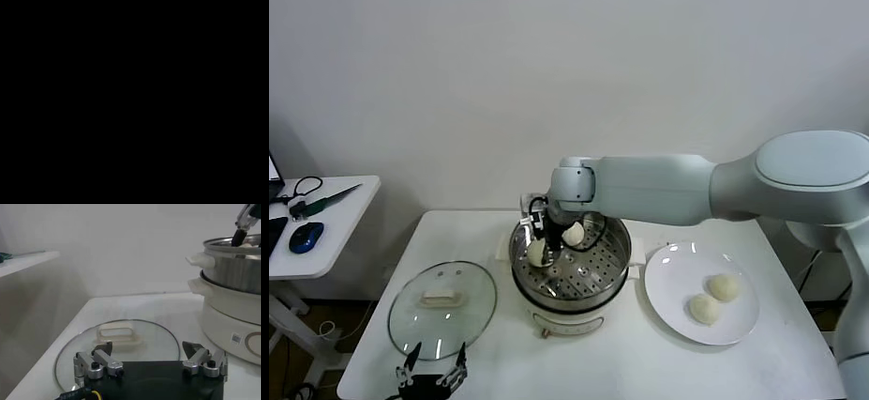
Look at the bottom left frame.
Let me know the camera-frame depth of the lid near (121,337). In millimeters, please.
approx. 393 millimeters
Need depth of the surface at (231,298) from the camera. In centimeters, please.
approx. 31.1 centimeters
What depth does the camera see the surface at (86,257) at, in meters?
approx. 0.710 meters
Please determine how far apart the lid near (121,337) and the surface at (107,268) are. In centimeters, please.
approx. 39.9 centimeters
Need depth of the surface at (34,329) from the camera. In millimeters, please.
approx. 853 millimeters
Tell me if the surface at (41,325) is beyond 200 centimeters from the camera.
no
